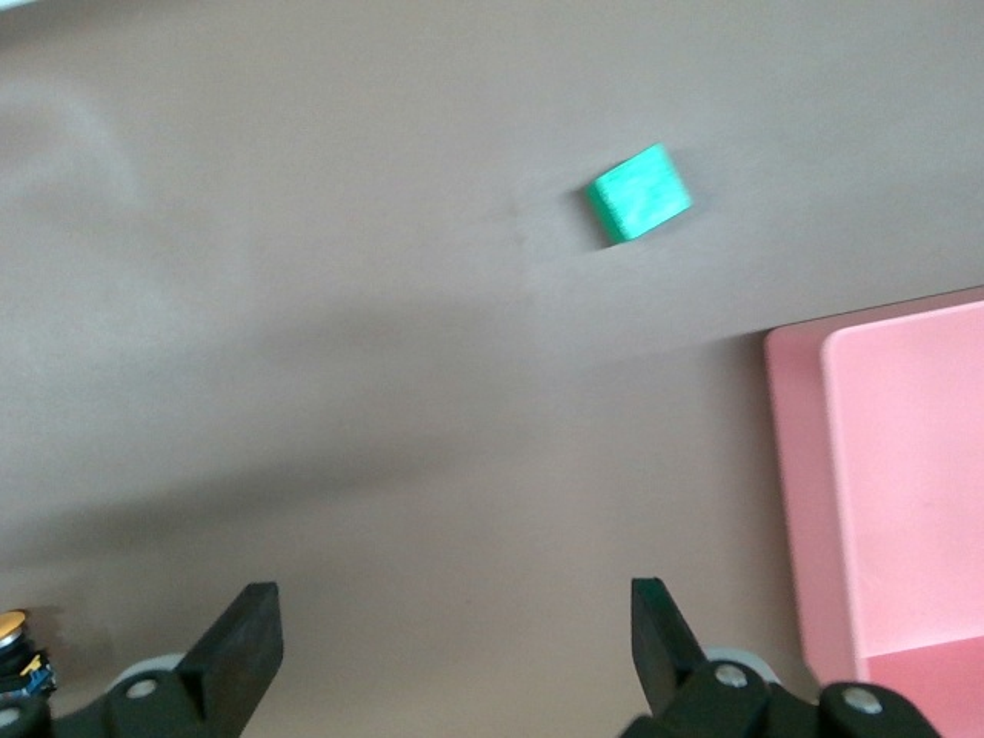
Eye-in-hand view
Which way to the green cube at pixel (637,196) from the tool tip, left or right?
right
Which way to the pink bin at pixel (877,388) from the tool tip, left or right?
right
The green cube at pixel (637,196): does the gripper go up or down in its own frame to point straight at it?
up
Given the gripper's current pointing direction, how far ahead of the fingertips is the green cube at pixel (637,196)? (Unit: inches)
10.2
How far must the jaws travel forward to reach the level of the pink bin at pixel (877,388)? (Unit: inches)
12.3
